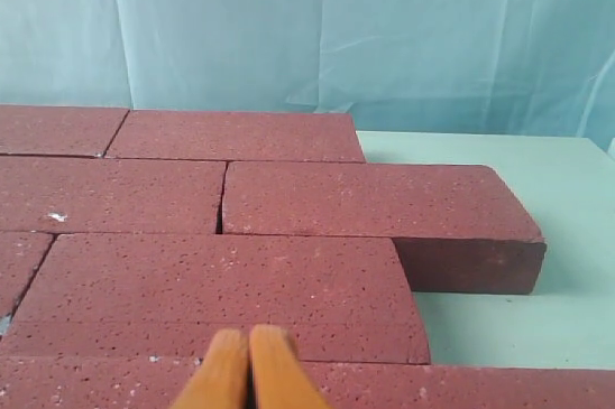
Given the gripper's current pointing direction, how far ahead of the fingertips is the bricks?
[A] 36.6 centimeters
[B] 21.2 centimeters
[B]
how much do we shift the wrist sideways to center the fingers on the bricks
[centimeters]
1.8 centimeters left.
